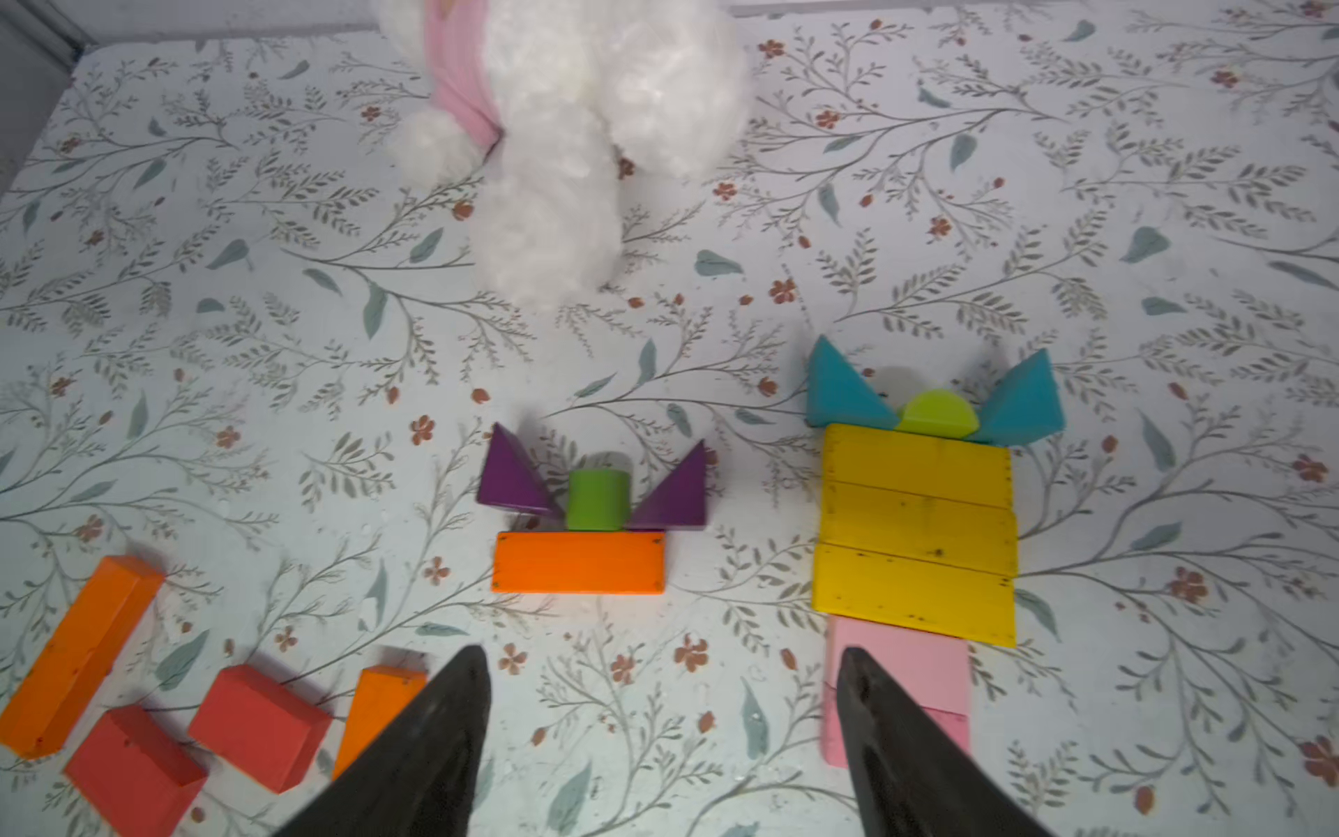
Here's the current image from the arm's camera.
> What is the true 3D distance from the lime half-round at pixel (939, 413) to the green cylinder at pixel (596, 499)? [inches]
That's roughly 7.1 in.
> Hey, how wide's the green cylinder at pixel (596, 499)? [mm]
Just about 33 mm.
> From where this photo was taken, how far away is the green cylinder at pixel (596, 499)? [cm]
Maybe 24.9 cm.
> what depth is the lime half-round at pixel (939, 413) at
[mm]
About 234 mm.
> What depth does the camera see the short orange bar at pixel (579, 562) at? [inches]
It's about 9.5 in away.
